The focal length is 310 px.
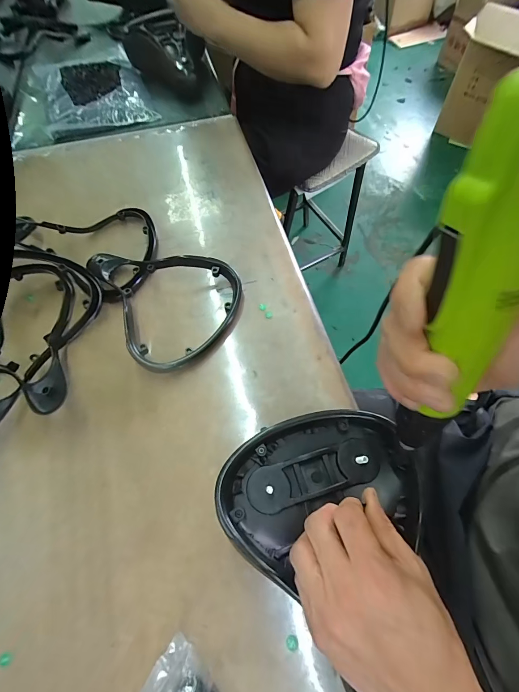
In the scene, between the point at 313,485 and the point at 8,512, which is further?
the point at 8,512

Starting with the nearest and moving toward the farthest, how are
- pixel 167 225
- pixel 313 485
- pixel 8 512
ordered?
pixel 313 485
pixel 8 512
pixel 167 225

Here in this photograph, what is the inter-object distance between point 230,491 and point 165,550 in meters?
0.099

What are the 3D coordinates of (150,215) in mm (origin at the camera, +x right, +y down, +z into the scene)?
(-179, -214, 505)

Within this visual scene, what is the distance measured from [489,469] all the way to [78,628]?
1.504 ft

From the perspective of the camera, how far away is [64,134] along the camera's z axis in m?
0.604

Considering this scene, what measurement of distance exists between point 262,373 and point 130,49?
0.804 m

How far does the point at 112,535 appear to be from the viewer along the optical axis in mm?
313

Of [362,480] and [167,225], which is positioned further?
[167,225]

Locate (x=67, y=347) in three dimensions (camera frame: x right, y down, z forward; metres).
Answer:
(-0.253, 0.002, 0.406)

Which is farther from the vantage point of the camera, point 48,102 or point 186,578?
point 48,102

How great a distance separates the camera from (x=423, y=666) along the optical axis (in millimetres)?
177

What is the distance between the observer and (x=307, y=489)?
28.7cm

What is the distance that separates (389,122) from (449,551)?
260.0 cm

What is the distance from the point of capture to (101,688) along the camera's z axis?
0.263 m

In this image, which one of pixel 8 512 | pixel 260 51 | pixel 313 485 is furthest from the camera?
pixel 260 51

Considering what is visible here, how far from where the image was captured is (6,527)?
1.036 ft

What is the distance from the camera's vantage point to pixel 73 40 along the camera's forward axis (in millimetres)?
788

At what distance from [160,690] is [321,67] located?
3.081 feet

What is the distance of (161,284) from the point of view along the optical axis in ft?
1.503

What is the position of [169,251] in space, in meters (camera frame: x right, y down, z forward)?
(-0.140, -0.147, 0.480)

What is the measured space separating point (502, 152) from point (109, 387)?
0.402 meters

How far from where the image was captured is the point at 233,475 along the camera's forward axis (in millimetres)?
289
